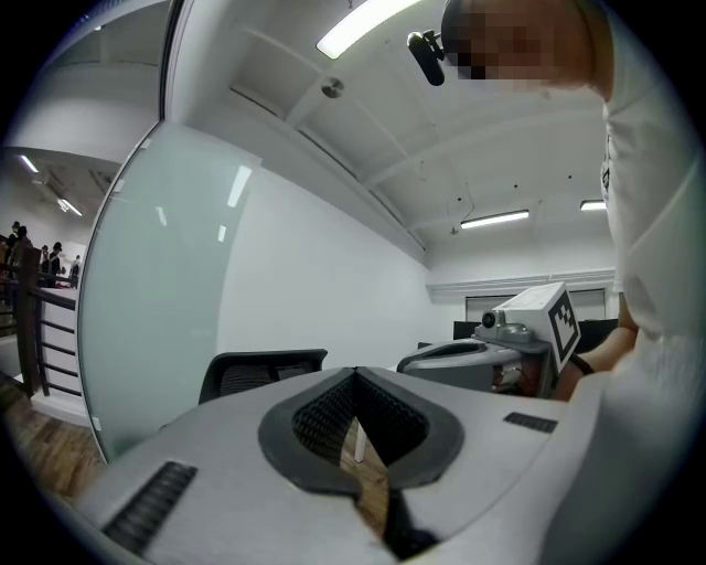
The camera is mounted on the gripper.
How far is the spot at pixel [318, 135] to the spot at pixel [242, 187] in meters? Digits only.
2.07

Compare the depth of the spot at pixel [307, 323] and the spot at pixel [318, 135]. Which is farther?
spot at pixel [318, 135]

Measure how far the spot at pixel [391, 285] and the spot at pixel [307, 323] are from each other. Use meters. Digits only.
1.86

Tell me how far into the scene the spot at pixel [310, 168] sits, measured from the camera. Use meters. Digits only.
2.23

